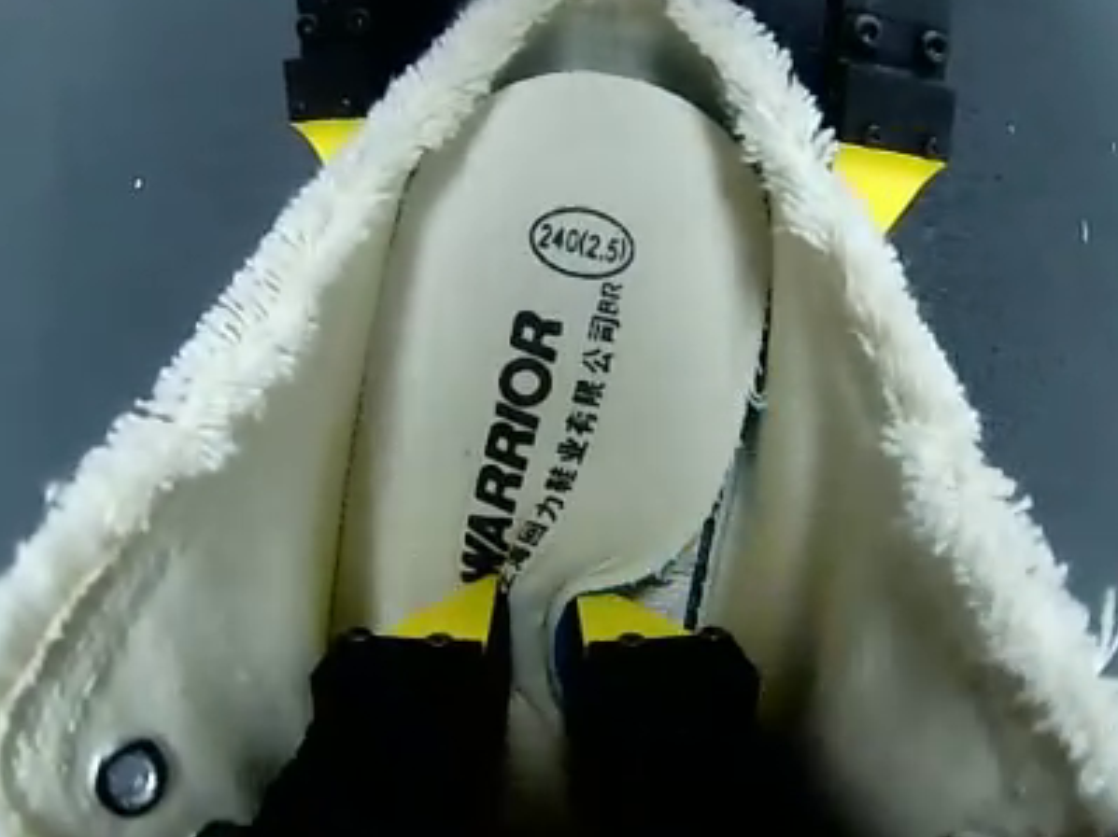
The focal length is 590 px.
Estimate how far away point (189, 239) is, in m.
0.134
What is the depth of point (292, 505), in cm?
8.7
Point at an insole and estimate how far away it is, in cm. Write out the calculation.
Pixel: (567, 342)
Edges: (372, 344), (742, 423)
Size in the image = √((742 − 372)² + (423 − 344)²) = 378 px
Real size ≈ 6.4 cm
Depth = focal length × real size ÷ size in the image = 590 × 6.4 ÷ 378 = 10.0 cm
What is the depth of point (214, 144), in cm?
13.5
